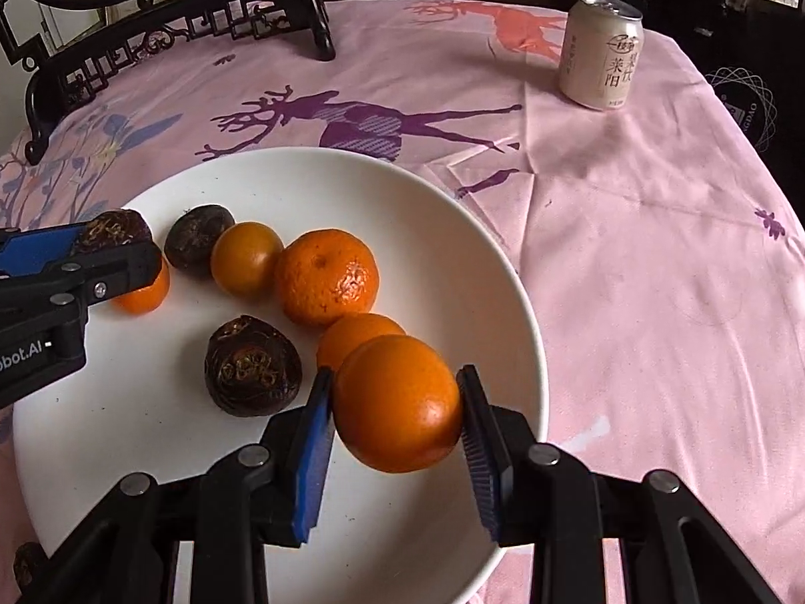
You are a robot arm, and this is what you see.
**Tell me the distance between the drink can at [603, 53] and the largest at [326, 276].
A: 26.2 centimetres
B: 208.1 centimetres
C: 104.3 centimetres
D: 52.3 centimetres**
A

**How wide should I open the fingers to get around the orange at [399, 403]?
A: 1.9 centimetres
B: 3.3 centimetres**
B

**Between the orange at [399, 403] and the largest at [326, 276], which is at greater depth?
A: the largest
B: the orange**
A

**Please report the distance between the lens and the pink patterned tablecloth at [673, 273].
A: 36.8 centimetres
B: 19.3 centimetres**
B

